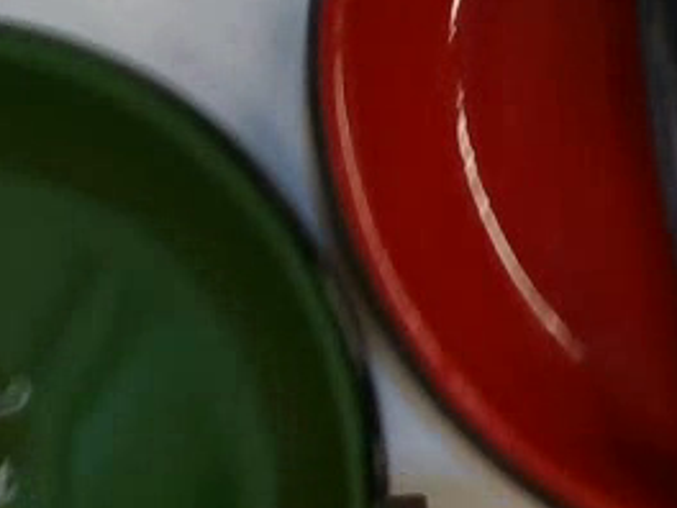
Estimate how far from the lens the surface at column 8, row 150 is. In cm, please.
approx. 37.0 cm
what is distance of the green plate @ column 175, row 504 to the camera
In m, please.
approx. 0.358 m
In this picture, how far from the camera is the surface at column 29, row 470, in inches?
approx. 14.4 in
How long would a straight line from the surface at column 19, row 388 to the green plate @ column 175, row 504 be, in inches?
approx. 1.8 in
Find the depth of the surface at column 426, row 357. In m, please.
approx. 0.320 m
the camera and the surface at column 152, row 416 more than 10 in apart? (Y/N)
Y
